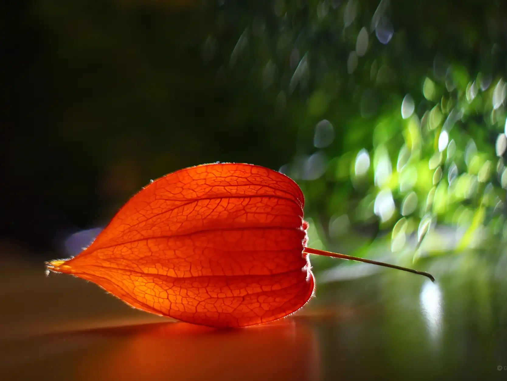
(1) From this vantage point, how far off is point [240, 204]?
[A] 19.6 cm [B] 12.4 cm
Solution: [B]
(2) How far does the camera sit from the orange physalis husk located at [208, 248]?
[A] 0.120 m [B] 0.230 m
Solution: [A]
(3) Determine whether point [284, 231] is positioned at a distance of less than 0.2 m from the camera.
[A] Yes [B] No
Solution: [A]
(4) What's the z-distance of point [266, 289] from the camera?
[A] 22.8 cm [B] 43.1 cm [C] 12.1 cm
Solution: [C]
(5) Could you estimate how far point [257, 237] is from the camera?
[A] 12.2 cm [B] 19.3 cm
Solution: [A]
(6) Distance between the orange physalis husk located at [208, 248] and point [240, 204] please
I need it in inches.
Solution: 0.4 in
